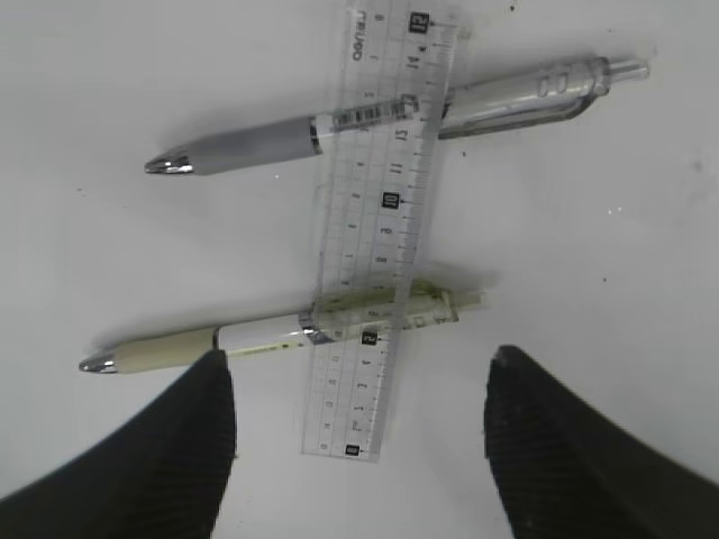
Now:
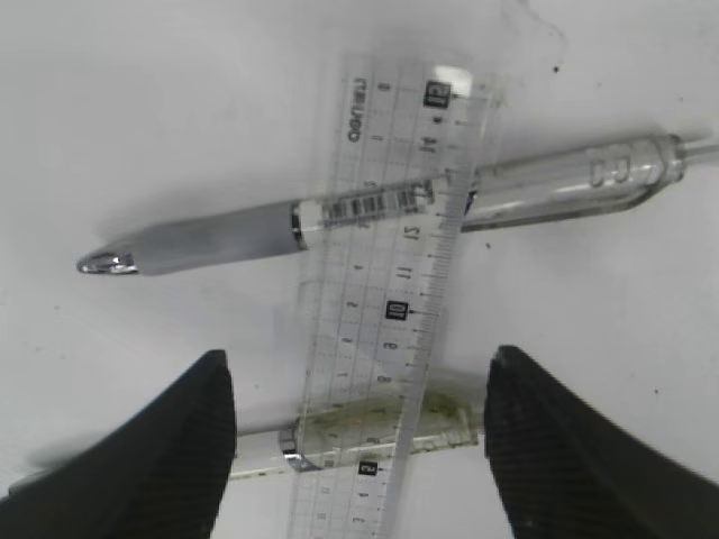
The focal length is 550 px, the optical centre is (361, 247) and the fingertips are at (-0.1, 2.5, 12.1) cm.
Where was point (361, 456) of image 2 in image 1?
[363, 327]
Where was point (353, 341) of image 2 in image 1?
[356, 227]
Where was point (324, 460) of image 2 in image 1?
[334, 331]
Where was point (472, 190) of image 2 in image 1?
[447, 102]
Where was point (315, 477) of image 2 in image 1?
[327, 348]
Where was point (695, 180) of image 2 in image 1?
[619, 94]
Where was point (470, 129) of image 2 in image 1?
[443, 49]
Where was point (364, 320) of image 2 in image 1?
[365, 208]
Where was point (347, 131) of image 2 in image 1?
[352, 53]
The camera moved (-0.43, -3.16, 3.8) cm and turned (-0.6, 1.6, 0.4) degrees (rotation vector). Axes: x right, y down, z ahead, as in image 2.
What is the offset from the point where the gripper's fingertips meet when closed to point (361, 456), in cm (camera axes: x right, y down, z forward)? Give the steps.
Same point in image 1: (363, 327)
Lens distortion: small
Without the rotation = (363, 327) rotated by (0.6, -1.6, -0.4) degrees = (348, 321)
Disparity in y = 321 - 456 = -135 px
Pixels from centre = 321 - 247 = 74 px
Depth = (focal length * move down - pixels from centre * move ahead) / disparity = (550 * (-3.16) - 74 * 3.8) / (-135) = (-1738 - 281.2) / (-135) = -2019.2 / (-135) = 15.0 cm
Right of the camera = (x - centre x) * depth / focal length = (361 - 361) * 15.0 / 550 = 0.0 cm
Down from the camera = (y - centre y) * depth / focal length = (456 - 247) * 15.0 / 550 = 5.7 cm
Offset = (right, down, depth) - fingertips = (0.0, 5.7, 15.0) - (-0.1, 2.5, 12.1) = (0.1, 3.2, 2.9) cm
Would the fingertips close on that exact spot? no
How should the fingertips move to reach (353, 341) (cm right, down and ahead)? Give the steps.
Same point in image 1: (356, 227)
Lens distortion: small
Without the rotation = (356, 227) rotated by (0.6, -1.6, -0.4) degrees = (340, 221)
Disparity in y = 221 - 341 = -120 px
Pixels from centre = 221 - 247 = -26 px
Depth = (focal length * move down - pixels from centre * move ahead) / disparity = (550 * (-3.16) - (-26) * 3.8) / (-120) = (-1738 - (-98.8)) / (-120) = -1639.2 / (-120) = 13.7 cm
Right of the camera = (x - centre x) * depth / focal length = (353 - 361) * 13.7 / 550 = -0.2 cm
Down from the camera = (y - centre y) * depth / focal length = (341 - 247) * 13.7 / 550 = 2.3 cm
Offset = (right, down, depth) - fingertips = (-0.2, 2.3, 13.7) - (-0.1, 2.5, 12.1) = (-0.1, -0.2, 1.6) cm
Would the fingertips close on that exact spot? no
